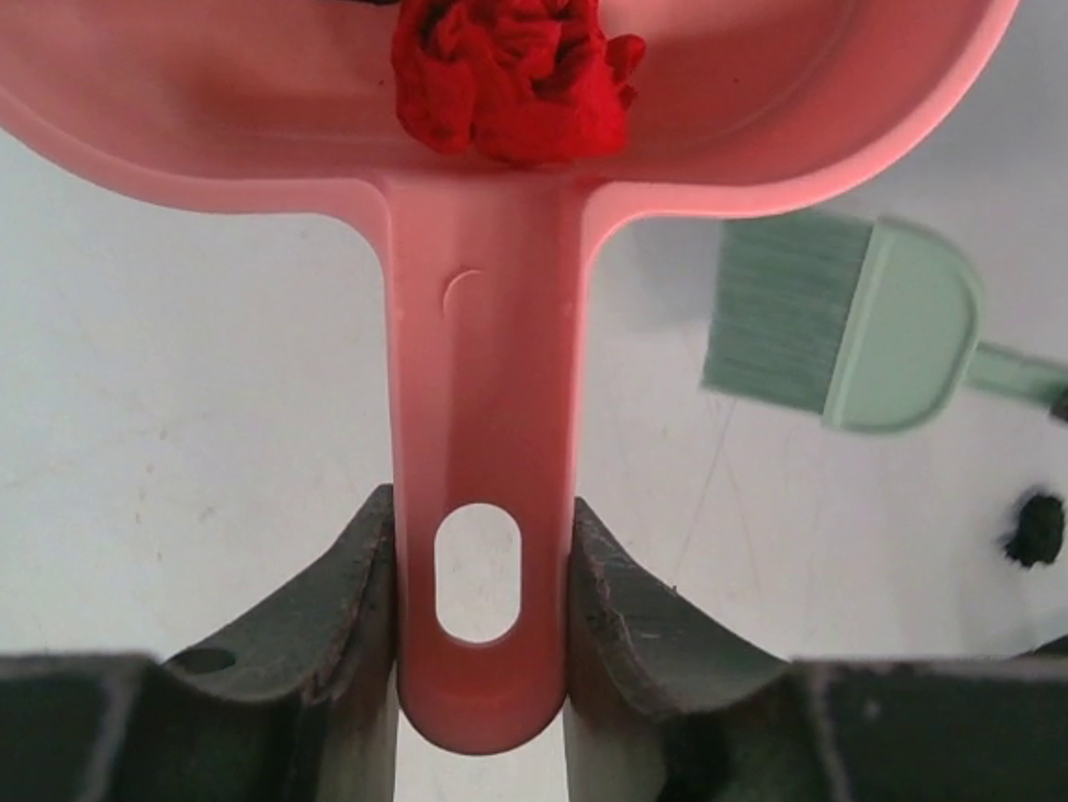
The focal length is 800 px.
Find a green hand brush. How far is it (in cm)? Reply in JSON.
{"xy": [845, 321], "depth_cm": 36.1}
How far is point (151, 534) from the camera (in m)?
0.421
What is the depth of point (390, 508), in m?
0.130
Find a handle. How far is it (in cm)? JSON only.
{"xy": [483, 262], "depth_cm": 10.2}
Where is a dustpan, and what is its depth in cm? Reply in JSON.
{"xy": [204, 94], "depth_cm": 11.5}
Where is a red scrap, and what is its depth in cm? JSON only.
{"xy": [511, 69], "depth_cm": 9.6}
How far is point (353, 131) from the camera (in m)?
0.116
